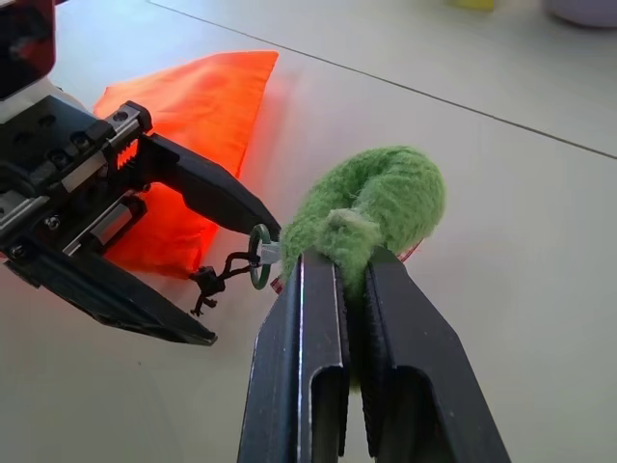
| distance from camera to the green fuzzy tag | 10.1 cm |
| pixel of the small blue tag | Small blue tag not visible |
